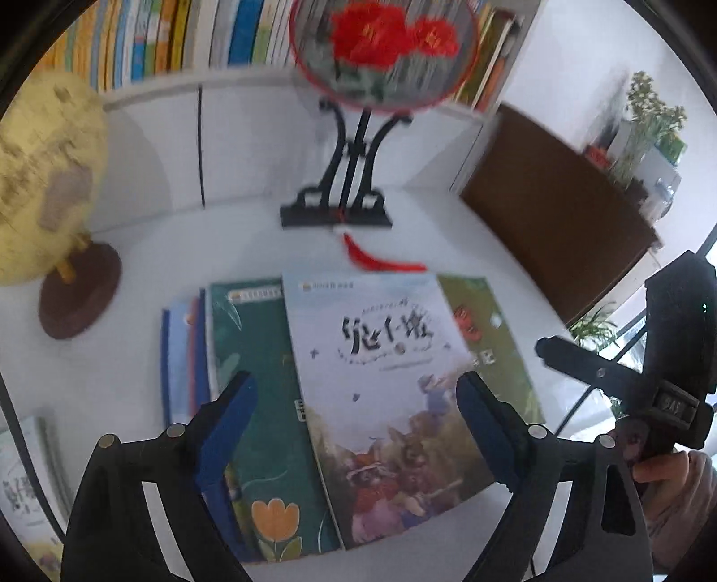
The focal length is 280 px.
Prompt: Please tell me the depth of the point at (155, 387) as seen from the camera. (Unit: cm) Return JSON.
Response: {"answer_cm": 18.2}

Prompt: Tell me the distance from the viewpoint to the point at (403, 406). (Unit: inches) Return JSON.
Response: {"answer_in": 7.8}

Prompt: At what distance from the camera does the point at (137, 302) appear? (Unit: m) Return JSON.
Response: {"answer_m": 0.221}

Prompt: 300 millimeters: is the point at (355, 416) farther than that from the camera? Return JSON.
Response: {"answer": false}

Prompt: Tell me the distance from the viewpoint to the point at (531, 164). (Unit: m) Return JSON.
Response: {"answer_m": 0.387}

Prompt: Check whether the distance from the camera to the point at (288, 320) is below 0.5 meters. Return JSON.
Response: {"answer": true}

